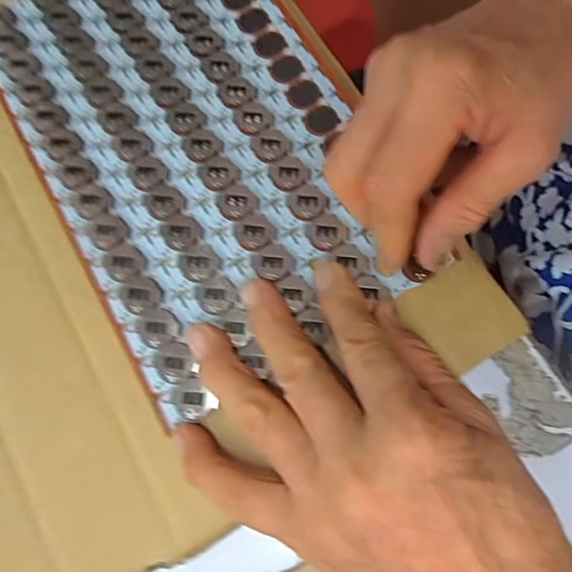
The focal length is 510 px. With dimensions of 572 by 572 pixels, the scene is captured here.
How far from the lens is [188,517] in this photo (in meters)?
0.223

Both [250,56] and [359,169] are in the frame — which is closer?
[359,169]

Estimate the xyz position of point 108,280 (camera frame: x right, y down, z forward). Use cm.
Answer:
(-8.3, -0.3, 24.7)

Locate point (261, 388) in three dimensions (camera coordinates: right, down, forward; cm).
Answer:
(-0.9, 4.1, 21.1)

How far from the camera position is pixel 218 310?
0.239 metres

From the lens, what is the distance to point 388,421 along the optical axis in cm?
17.2

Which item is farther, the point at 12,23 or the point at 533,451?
the point at 12,23

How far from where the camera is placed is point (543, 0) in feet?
0.614

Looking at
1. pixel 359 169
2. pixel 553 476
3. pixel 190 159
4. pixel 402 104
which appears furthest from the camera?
pixel 190 159

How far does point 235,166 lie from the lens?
0.842 ft

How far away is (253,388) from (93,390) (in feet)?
0.264

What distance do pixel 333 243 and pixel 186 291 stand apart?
0.239ft

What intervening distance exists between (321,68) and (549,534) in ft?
0.763

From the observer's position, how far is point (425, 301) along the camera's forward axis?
240 millimetres

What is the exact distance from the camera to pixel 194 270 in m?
0.243

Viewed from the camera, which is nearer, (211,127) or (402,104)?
(402,104)

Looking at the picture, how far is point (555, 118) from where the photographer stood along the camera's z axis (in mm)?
182

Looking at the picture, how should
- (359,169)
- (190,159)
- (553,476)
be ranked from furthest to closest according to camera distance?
(190,159), (553,476), (359,169)

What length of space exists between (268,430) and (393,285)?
8.9 cm

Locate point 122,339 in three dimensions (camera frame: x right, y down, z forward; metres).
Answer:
(-0.074, 0.024, 0.242)

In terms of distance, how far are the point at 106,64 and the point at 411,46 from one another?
0.574ft

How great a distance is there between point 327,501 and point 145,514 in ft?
0.300

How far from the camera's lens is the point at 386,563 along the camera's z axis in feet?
0.575
